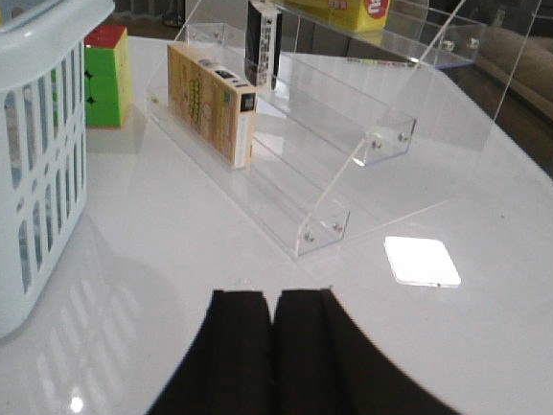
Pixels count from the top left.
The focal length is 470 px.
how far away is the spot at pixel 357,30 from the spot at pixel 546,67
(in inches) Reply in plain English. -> The segment joining the spot at pixel 546,67 and the spot at pixel 357,30 has a length of 39.4 inches.
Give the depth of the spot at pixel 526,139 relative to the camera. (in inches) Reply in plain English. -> Measured from the camera, the spot at pixel 526,139 is 45.6 inches away.
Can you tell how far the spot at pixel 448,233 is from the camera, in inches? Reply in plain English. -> The camera sees the spot at pixel 448,233 at a depth of 17.4 inches.
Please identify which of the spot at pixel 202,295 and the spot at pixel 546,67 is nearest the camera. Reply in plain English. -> Of the spot at pixel 546,67 and the spot at pixel 202,295, the one nearer the lens is the spot at pixel 202,295.
